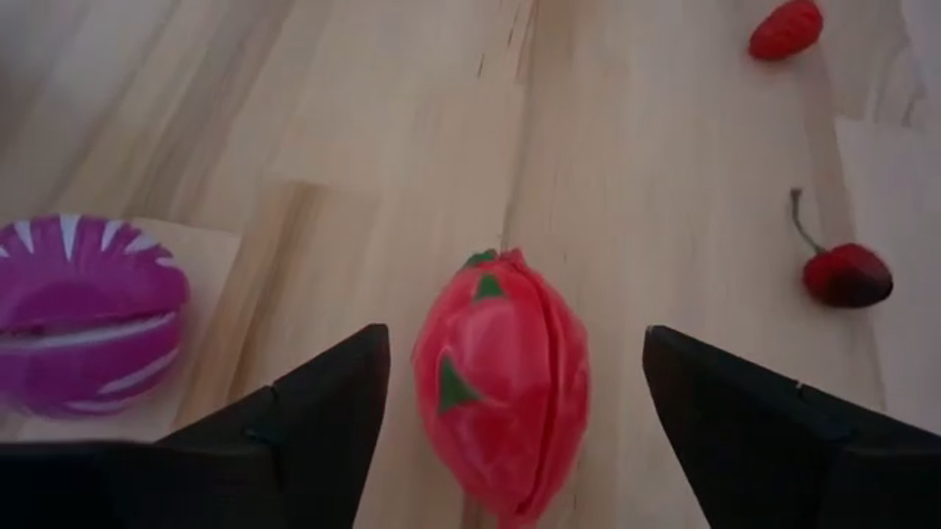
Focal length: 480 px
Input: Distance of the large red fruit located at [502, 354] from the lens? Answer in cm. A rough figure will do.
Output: 11 centimeters
